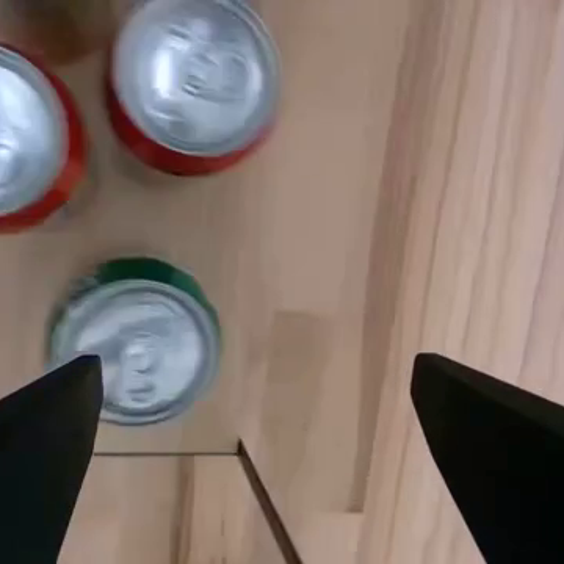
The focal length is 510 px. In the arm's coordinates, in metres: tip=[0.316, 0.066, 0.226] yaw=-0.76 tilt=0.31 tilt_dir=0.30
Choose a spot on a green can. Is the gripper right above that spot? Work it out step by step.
Green can: at (135, 348)
Going straight down, the gripper lands at: (215, 319)
Gap right in the image: about -0.028 m
Gap up in the image: about -0.008 m
Image right, in the arm's axes = (cos(yaw), sin(yaw)) = (cos(-0.76), sin(-0.76)) = (0.725, -0.689)
Image up, in the arm's axes = (-sin(yaw), cos(yaw)) = (0.689, 0.725)
Move = gap right * image right + gap up * image up = -0.028 * (0.725, -0.689) + (-0.008) * (0.689, 0.725) = (-0.026, 0.013) m
Target = tip + move = (0.316, 0.066) + (-0.026, 0.013) = (0.290, 0.079) m
Distance to move = sqrt((-0.026)^2 + 0.013^2) = 0.029 m
Lined up (within 0.02 m)? 0.029 >= 0.02, so no
